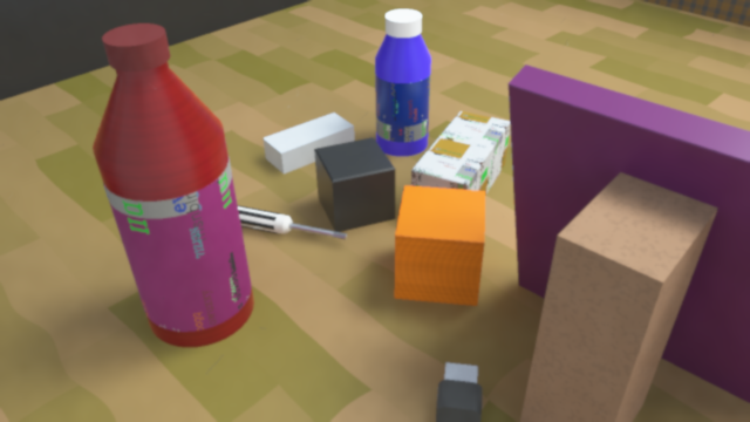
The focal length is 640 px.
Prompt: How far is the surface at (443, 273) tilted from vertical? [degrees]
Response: 0 deg

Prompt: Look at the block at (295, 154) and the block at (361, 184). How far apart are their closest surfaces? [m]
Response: 0.051 m

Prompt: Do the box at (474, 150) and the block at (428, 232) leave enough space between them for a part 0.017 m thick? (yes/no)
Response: yes

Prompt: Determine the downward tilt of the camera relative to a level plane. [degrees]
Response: 37 deg

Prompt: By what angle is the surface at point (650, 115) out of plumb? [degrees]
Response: 74 deg

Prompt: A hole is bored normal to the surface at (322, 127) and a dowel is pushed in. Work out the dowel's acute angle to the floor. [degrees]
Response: 90 deg

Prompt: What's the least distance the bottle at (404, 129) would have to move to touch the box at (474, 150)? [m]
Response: 0.029 m

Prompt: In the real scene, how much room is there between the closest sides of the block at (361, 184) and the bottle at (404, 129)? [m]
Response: 0.052 m

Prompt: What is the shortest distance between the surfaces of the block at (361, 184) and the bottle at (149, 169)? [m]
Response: 0.081 m

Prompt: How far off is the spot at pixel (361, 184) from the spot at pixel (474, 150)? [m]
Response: 0.097 m

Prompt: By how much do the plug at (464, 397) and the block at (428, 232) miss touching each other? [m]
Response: 0.064 m

